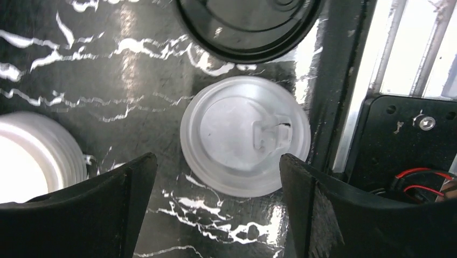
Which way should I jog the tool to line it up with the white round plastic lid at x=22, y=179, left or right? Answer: Left
